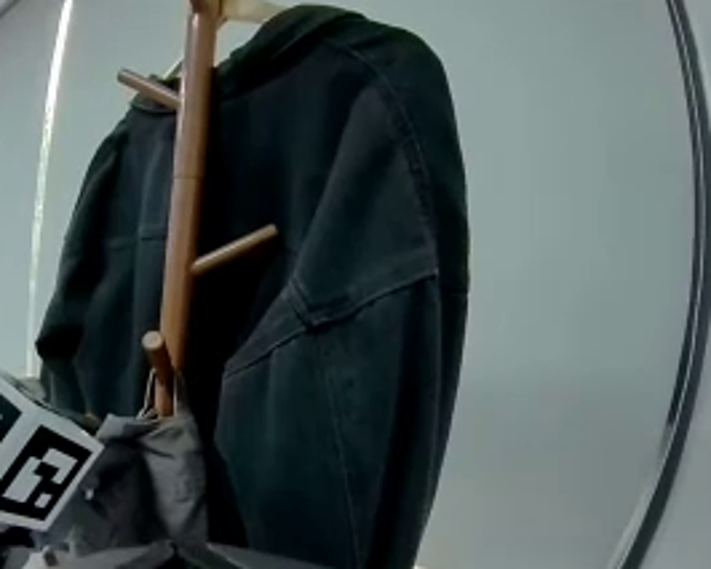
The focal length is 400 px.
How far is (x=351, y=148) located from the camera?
0.297 metres

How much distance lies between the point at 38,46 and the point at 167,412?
1.953 metres

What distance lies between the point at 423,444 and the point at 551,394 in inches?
23.42

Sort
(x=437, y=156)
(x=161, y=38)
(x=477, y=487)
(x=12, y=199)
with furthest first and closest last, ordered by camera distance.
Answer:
(x=12, y=199) > (x=161, y=38) > (x=477, y=487) > (x=437, y=156)

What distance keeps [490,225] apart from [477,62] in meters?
0.328

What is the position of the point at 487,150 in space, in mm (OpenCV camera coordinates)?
(257, -251, 817)

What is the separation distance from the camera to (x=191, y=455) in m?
0.325

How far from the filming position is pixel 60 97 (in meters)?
1.247

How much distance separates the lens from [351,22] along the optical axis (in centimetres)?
33.7

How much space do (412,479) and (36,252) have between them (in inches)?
61.49

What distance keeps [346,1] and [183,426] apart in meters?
1.007

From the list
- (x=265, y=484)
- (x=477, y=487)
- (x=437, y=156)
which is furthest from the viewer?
(x=477, y=487)

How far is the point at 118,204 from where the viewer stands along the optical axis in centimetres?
48.6

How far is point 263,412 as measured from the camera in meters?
0.249

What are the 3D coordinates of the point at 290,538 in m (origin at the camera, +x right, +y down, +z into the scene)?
(-0.033, 0.168, 0.239)

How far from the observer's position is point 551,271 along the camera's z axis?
768 mm

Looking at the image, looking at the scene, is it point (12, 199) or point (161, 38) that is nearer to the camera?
point (161, 38)

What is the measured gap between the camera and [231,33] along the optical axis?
414 mm

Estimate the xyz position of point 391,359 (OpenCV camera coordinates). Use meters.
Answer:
(0.022, 0.043, 0.247)

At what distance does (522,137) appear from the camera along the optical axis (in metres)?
0.799

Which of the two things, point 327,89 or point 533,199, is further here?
point 533,199

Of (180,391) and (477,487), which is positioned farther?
(477,487)

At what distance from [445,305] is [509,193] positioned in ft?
1.983
